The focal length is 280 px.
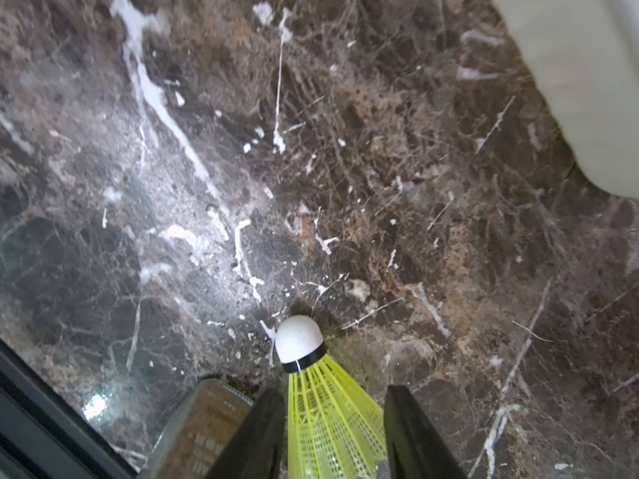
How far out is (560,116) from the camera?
14.4 cm

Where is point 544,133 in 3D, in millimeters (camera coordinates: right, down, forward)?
(130, -57, 157)

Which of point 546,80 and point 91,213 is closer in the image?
point 546,80

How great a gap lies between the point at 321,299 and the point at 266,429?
3.98 inches

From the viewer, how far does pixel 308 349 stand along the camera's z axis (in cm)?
15.2

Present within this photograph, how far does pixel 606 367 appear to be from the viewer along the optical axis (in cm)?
19.2

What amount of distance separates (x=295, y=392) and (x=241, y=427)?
0.085m

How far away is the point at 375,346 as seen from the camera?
182 millimetres

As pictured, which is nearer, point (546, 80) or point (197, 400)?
point (546, 80)

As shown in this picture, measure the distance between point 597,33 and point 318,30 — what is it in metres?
0.117

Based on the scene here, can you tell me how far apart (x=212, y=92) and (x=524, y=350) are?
24.4 cm

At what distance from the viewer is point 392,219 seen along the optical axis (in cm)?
16.4

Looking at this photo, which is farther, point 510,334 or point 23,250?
point 510,334

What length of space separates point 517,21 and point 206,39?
15.1 centimetres

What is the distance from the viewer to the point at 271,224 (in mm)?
163

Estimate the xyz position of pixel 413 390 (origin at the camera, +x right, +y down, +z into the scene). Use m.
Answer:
(0.065, 0.097, 0.191)

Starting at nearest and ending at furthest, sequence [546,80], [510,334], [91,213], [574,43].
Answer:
[574,43] → [546,80] → [91,213] → [510,334]

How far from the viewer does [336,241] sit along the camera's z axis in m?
0.167

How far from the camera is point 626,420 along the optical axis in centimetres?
20.3

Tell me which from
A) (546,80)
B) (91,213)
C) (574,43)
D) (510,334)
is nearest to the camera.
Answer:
(574,43)

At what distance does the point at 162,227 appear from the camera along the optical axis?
162 mm

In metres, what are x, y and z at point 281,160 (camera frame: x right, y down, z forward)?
(-0.020, -0.040, 0.156)

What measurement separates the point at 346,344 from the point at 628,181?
17.2cm
